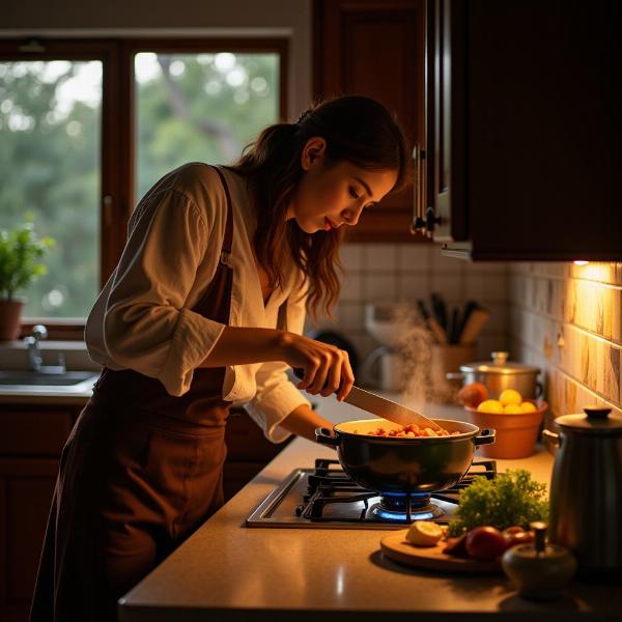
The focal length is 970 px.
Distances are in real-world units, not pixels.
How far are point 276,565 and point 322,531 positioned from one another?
213mm

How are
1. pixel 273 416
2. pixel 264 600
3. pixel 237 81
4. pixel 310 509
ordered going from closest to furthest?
pixel 264 600, pixel 310 509, pixel 273 416, pixel 237 81

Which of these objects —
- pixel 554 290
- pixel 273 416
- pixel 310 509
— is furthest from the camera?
pixel 554 290

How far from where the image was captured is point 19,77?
397 cm

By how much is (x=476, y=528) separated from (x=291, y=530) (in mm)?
320

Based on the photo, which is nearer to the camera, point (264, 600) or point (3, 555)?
point (264, 600)

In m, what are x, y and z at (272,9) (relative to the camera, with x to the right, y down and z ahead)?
(-0.15, -1.13, 3.66)

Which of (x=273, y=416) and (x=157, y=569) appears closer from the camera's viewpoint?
(x=157, y=569)

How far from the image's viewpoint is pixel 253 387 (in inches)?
73.4

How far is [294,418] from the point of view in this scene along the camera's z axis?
2.08 metres

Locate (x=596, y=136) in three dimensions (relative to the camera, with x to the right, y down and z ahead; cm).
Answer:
(39, -24, 132)

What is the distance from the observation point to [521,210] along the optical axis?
4.34ft

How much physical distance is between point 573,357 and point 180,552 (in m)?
1.10

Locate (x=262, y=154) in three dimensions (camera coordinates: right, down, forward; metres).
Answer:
(-0.09, -0.30, 1.86)

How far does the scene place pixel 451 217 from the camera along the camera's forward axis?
135 centimetres

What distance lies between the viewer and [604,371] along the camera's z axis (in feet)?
5.89

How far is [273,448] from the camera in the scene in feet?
10.1

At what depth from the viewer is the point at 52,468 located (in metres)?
3.17

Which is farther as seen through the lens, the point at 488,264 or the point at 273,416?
the point at 488,264

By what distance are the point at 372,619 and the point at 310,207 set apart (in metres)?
0.87

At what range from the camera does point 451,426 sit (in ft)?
5.93

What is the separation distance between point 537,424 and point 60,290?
7.72ft

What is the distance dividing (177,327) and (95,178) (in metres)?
2.59
